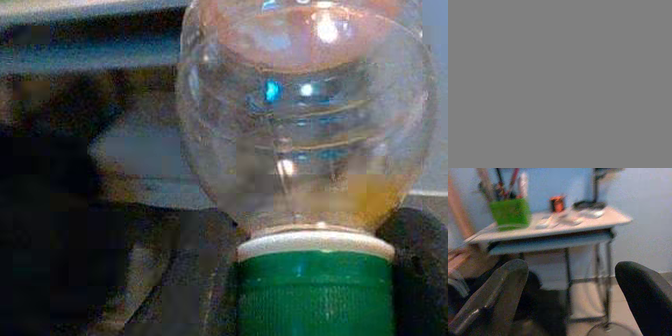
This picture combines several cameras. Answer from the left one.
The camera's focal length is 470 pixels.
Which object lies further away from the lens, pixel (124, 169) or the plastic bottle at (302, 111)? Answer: pixel (124, 169)
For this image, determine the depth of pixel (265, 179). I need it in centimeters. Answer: 8.8 centimeters
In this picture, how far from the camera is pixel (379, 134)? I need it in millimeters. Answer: 88 millimeters
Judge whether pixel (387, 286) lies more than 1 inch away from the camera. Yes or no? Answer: yes
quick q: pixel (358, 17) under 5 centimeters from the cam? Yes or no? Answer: no
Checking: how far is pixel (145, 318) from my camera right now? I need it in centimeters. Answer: 6.5 centimeters
